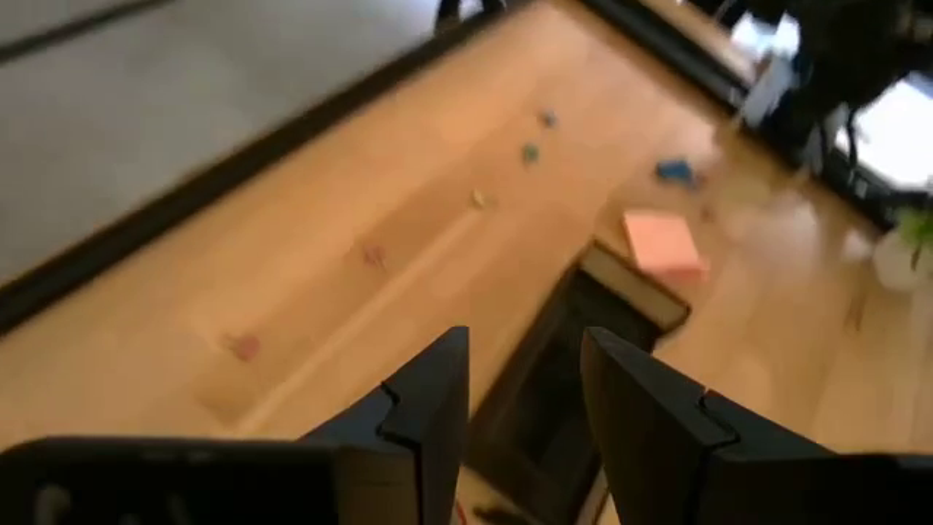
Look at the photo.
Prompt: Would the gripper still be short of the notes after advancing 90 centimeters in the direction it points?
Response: No

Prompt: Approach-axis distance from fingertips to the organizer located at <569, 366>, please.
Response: 25.1 centimeters

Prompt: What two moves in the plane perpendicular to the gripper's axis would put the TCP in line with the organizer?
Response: Right: 7.2 centimeters and down: 16.0 centimeters

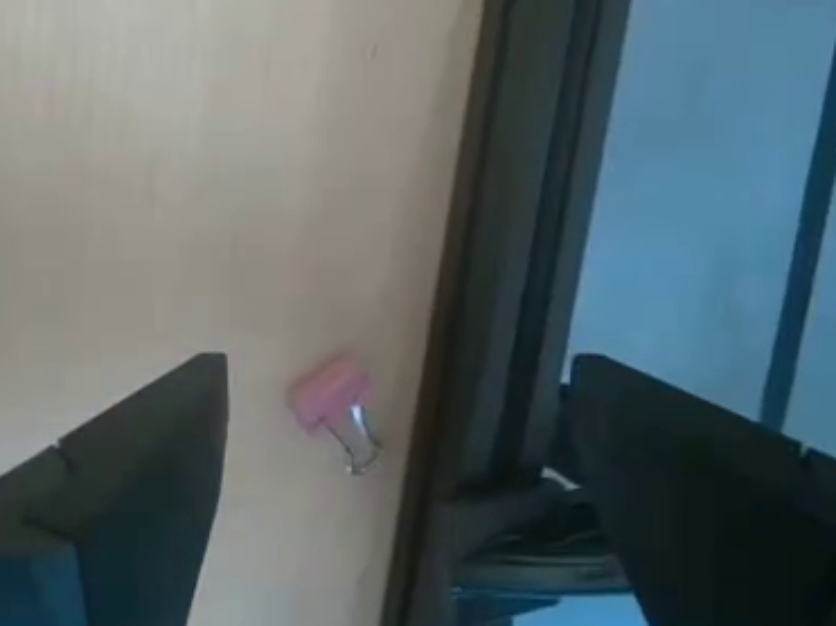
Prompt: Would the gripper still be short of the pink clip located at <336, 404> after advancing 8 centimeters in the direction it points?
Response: No

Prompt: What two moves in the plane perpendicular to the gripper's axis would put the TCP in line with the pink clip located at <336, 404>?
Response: Left: 0.6 centimeters and down: 2.3 centimeters

